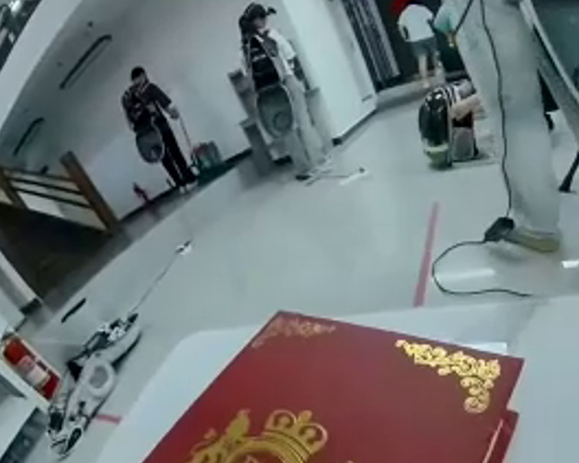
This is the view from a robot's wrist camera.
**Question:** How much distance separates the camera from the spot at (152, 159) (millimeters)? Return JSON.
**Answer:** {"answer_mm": 4121}

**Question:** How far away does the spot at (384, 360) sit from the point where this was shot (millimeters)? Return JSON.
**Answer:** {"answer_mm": 150}

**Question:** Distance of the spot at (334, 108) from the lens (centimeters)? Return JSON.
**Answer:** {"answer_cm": 419.3}

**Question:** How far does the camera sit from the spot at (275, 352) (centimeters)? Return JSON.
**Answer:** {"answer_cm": 19.8}

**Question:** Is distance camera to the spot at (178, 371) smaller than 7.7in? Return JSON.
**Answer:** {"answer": false}

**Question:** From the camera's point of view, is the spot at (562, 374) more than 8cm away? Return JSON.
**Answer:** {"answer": true}

